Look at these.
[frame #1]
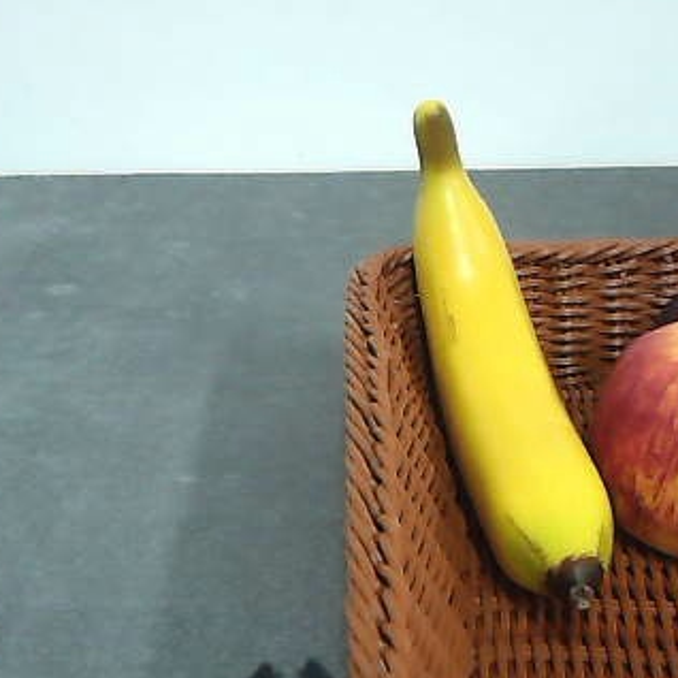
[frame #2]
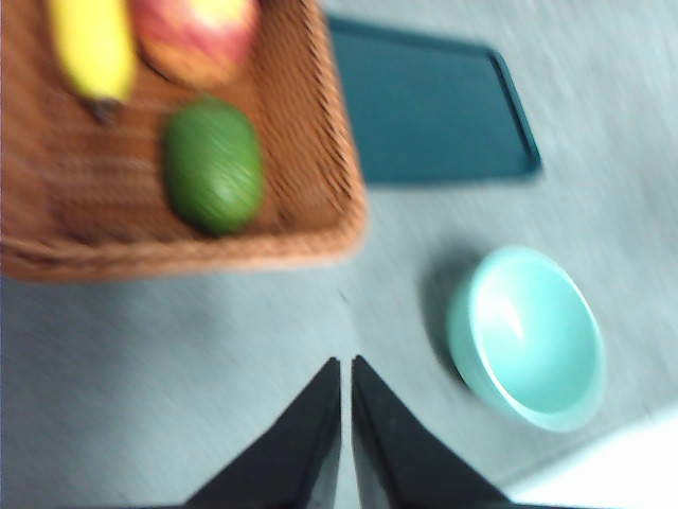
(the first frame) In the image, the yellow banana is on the right.
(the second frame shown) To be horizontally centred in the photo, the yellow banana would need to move right.
